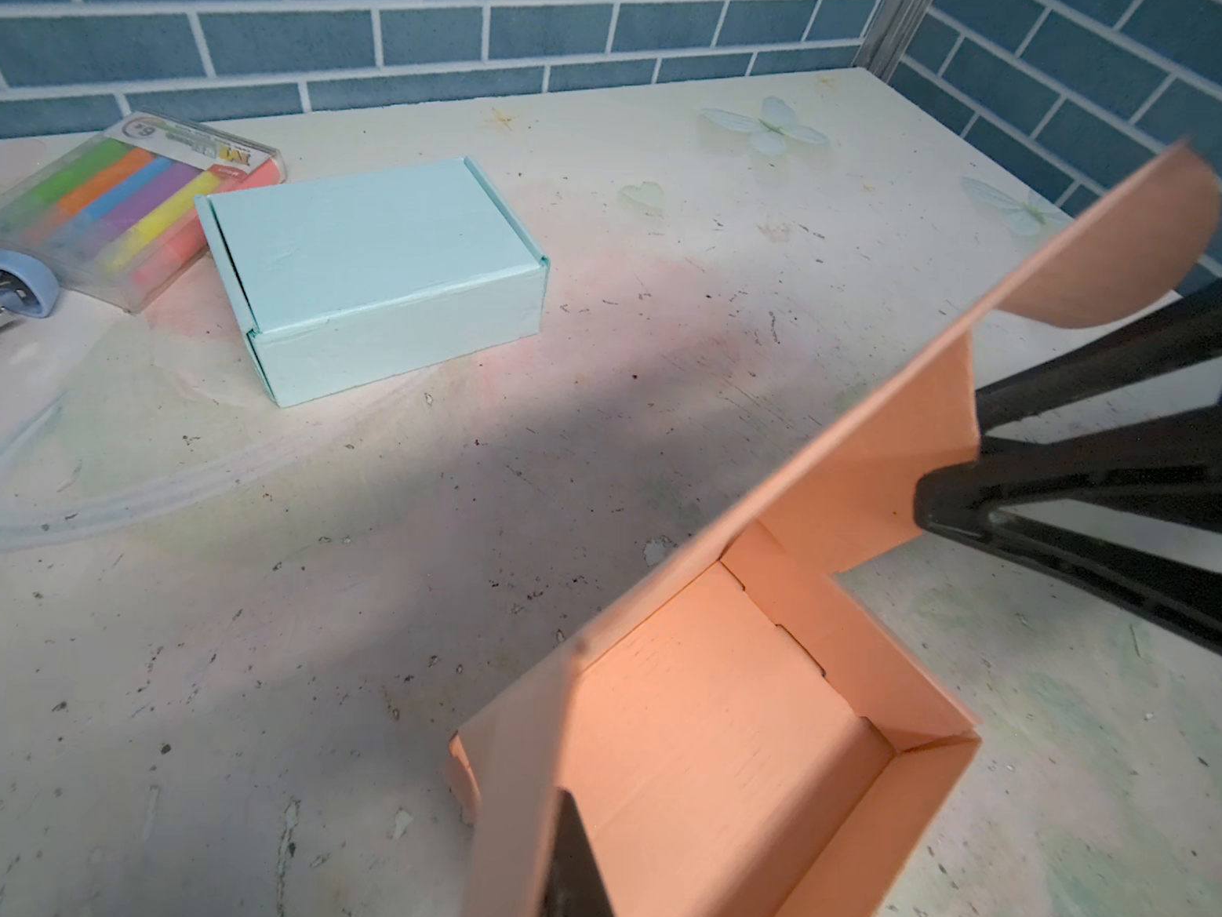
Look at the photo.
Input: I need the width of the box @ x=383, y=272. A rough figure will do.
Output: 153 mm
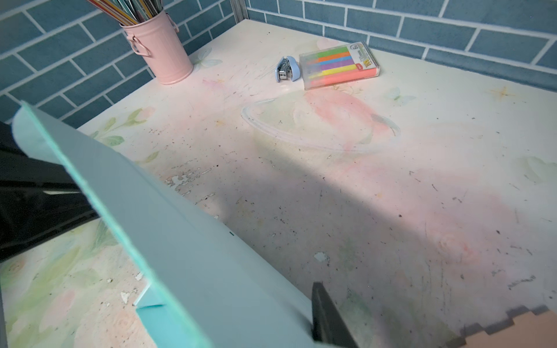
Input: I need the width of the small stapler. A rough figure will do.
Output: 48 mm
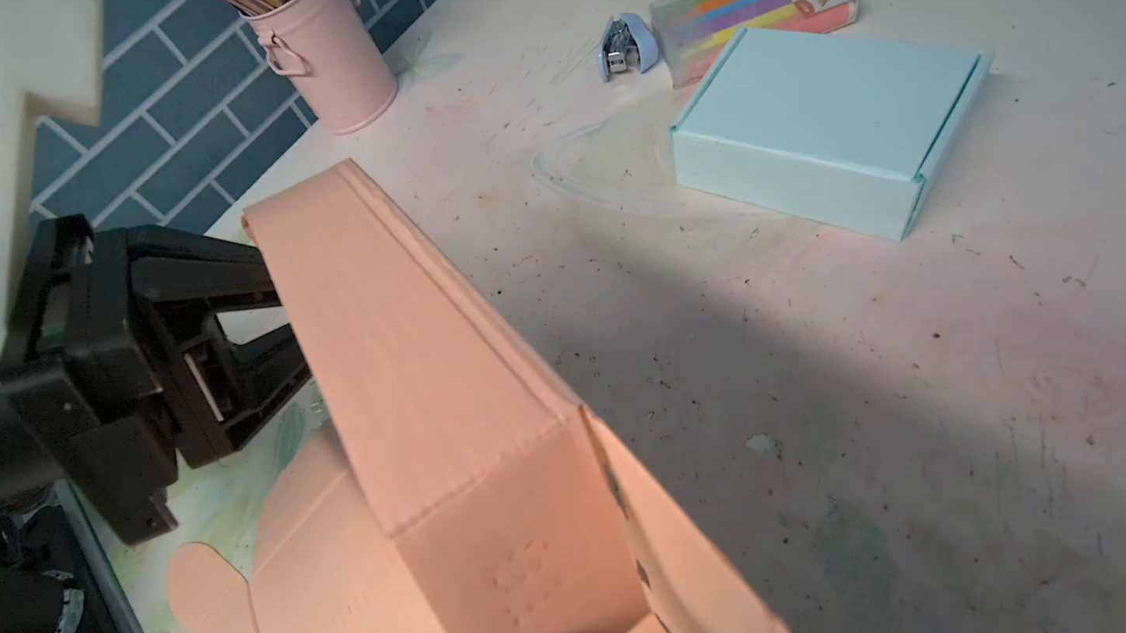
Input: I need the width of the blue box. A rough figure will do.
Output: 152 mm
